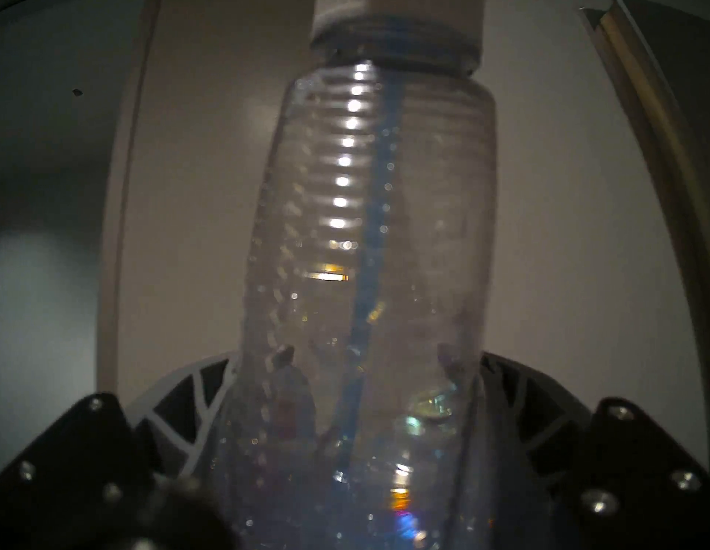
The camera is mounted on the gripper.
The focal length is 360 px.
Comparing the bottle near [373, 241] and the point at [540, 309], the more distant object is the point at [540, 309].
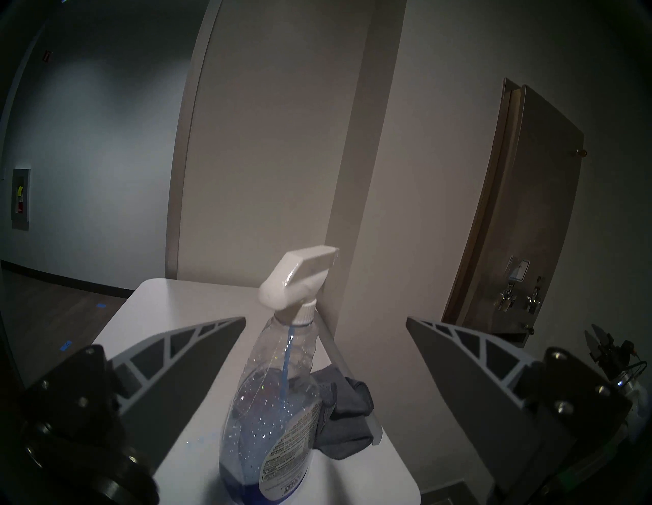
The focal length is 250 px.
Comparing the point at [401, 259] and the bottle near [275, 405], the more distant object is the point at [401, 259].
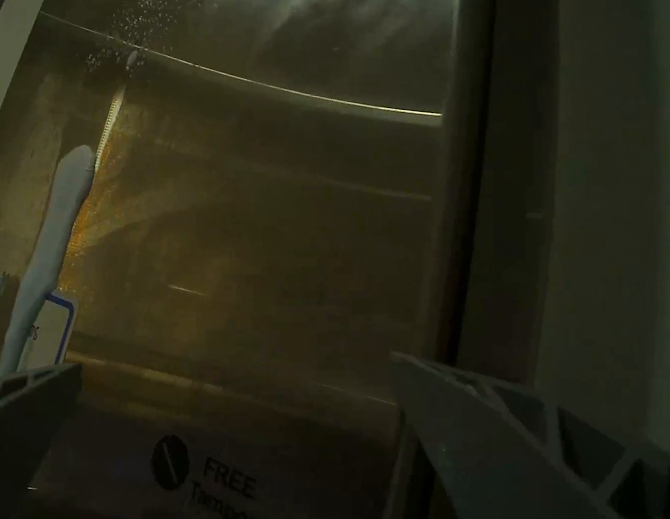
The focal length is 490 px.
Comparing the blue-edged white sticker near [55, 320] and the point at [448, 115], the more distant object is the blue-edged white sticker near [55, 320].
